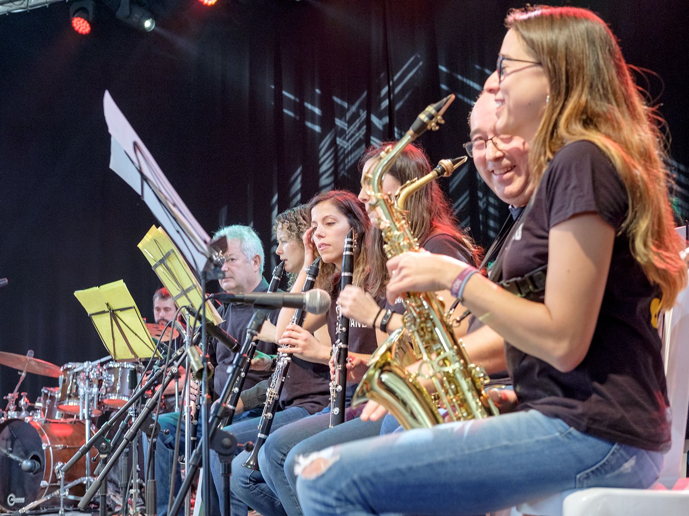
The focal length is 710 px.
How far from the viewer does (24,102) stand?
327 inches

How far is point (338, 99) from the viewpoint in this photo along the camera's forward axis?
6.93 meters

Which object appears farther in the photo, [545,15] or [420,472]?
[545,15]

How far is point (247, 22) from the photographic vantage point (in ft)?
24.9

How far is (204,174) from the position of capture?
25.2 ft

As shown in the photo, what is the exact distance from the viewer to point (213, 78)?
25.5ft

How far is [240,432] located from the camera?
3.57 meters

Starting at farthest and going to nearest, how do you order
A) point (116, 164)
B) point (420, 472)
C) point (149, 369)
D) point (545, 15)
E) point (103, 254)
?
1. point (103, 254)
2. point (149, 369)
3. point (116, 164)
4. point (545, 15)
5. point (420, 472)

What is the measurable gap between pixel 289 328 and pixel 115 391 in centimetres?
361

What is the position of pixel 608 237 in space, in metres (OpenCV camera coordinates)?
(0.51, -0.04, 1.38)

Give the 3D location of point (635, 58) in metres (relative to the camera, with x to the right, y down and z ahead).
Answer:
(2.22, -1.52, 5.46)

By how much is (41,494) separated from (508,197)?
5227 millimetres

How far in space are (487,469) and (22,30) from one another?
8648 mm

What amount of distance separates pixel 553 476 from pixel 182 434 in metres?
3.69

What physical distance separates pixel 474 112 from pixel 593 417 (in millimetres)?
1670

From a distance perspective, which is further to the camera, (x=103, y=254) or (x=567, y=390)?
(x=103, y=254)

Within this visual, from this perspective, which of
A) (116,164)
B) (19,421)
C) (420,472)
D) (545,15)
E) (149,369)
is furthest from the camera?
(19,421)

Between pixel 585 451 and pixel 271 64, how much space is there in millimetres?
6612

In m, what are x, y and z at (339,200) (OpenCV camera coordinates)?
(-0.03, -0.30, 3.65)

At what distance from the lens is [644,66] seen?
17.8 feet

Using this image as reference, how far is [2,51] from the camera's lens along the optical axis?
836 cm

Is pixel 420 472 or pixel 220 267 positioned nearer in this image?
pixel 420 472

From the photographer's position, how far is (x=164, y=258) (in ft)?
9.76
